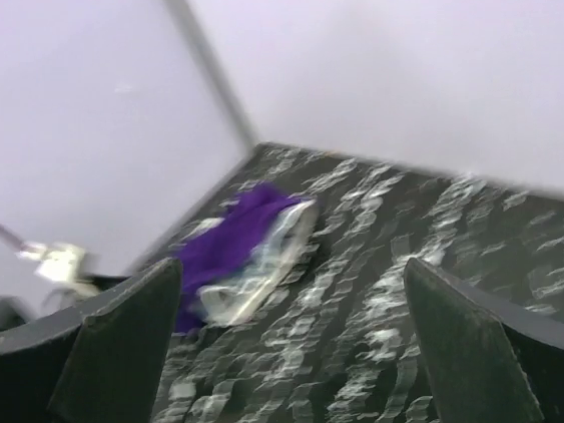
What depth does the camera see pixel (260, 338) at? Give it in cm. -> 56.3
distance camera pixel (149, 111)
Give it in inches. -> 31.6
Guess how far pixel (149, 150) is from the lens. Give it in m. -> 0.822
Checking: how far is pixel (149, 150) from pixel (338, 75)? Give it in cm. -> 41.3
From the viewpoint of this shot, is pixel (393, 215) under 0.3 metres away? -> nope
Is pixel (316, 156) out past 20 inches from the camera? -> yep
